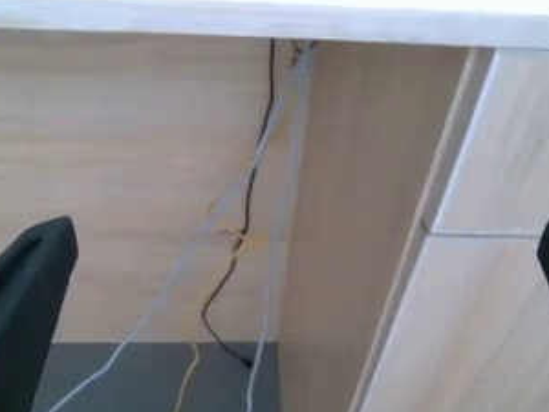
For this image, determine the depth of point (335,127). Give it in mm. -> 670 millimetres
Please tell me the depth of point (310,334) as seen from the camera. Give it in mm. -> 809 millimetres
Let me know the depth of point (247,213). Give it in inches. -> 38.9 inches
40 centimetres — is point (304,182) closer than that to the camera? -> Nope
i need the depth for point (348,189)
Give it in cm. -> 60.8 centimetres
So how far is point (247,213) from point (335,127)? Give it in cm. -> 35.2 centimetres
